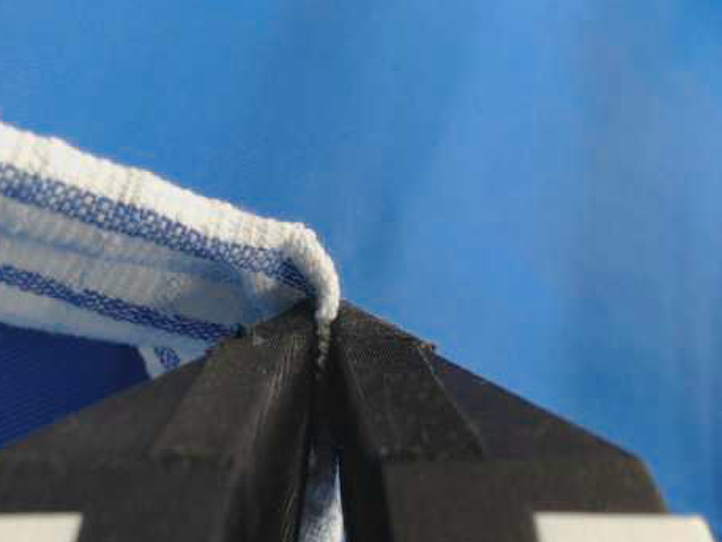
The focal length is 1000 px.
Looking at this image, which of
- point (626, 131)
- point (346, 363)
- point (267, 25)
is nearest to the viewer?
point (346, 363)

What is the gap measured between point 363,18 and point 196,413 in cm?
26.5

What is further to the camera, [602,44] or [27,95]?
[602,44]

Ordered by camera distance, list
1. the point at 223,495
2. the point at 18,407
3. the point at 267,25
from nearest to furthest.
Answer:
1. the point at 223,495
2. the point at 18,407
3. the point at 267,25

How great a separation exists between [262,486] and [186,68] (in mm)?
207

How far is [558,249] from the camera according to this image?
0.360 meters

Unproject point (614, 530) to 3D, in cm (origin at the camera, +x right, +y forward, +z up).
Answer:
(2.0, 8.0, -2.0)

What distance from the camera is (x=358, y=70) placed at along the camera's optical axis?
33.6cm

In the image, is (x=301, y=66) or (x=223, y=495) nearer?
(x=223, y=495)

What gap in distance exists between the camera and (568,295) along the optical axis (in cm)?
35.3

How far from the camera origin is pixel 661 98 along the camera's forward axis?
441mm

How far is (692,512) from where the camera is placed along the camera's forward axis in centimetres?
34.5

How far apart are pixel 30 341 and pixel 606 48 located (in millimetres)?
296

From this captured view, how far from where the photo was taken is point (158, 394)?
4.40 inches

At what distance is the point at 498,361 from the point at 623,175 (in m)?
0.121

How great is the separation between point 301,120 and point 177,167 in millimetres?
51

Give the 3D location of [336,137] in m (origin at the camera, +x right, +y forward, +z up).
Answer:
(-0.008, 0.317, 0.042)

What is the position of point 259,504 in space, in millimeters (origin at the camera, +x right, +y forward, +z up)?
(-11, 104, -25)

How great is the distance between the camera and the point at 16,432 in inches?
8.40

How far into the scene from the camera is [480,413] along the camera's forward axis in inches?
4.20

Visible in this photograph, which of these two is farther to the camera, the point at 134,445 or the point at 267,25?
the point at 267,25

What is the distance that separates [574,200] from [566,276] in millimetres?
35

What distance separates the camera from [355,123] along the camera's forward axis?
32.5cm
